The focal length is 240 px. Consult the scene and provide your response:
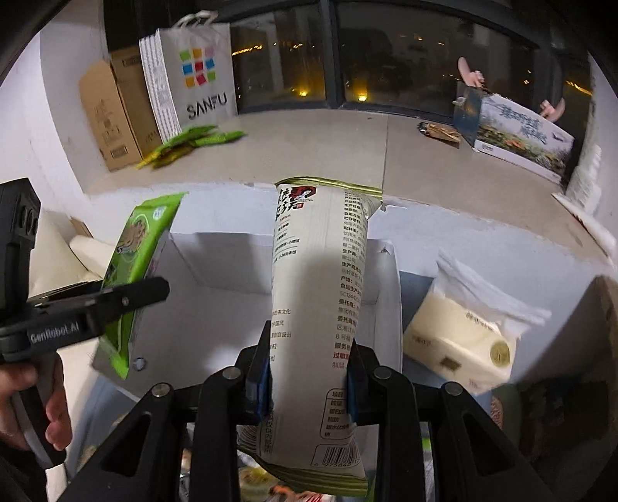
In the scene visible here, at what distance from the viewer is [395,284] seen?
0.202 metres

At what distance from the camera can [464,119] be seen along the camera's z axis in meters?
0.413

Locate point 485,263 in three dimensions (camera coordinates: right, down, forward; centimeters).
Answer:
(26.2, -0.4, 27.0)

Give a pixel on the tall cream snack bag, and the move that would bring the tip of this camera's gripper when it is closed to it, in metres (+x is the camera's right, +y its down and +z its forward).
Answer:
(320, 301), offset (0.005, -0.023, -0.038)

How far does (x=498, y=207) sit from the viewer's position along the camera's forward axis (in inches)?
9.71

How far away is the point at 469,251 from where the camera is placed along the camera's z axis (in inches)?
10.60

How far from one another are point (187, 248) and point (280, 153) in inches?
9.18

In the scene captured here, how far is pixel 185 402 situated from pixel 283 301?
0.180 feet

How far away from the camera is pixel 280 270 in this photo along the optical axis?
0.325ft

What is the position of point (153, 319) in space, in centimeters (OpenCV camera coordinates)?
(-19.6, 6.9, 25.7)

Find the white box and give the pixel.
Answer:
(216, 308)

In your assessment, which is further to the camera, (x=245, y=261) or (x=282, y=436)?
(x=245, y=261)

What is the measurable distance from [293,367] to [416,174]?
0.329m

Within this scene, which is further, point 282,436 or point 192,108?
point 192,108

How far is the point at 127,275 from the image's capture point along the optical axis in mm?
146

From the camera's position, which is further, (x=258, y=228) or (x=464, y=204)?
(x=258, y=228)

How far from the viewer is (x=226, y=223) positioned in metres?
0.389

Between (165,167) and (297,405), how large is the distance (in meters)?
0.554

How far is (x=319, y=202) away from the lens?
4.22 inches
